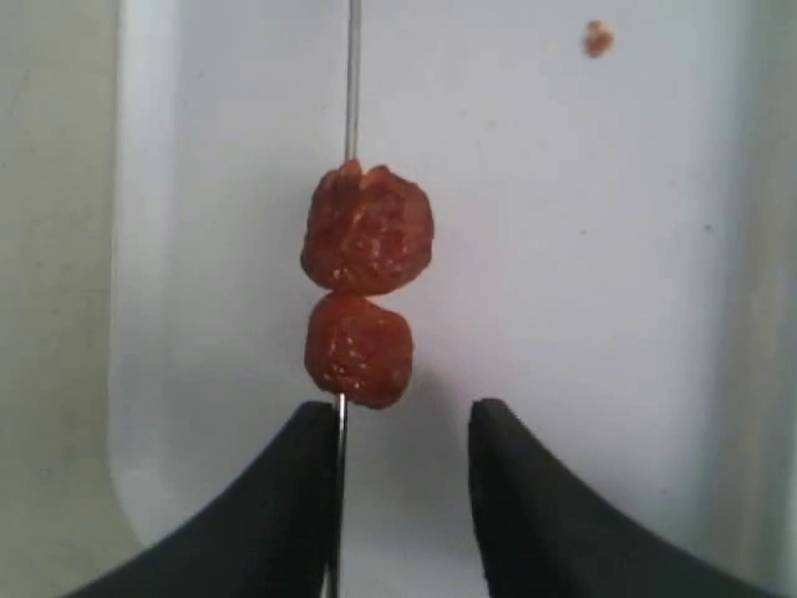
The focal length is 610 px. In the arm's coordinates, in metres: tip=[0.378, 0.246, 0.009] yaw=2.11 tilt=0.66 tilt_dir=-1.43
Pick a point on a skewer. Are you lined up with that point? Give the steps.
Skewer: pixel (353, 140)
Going straight down, the gripper lands at: (466, 410)
Gap right in the picture: about -0.038 m
Gap up in the picture: about 0.063 m
Picture right, in the arm's axes = (cos(yaw), sin(yaw)) = (cos(2.11), sin(2.11)) = (-0.513, 0.858)
Picture up, in the arm's axes = (-sin(yaw), cos(yaw)) = (-0.858, -0.513)
Move = gap right * picture right + gap up * picture up = -0.038 * (-0.513, 0.858) + 0.063 * (-0.858, -0.513) = (-0.035, -0.065) m
Target = tip + move = (0.378, 0.246) + (-0.035, -0.065) = (0.343, 0.181) m
Distance to move = sqrt((-0.035)^2 + (-0.065)^2) = 0.074 m
Lined up (within 0.02 m)? 0.074 >= 0.02, so no
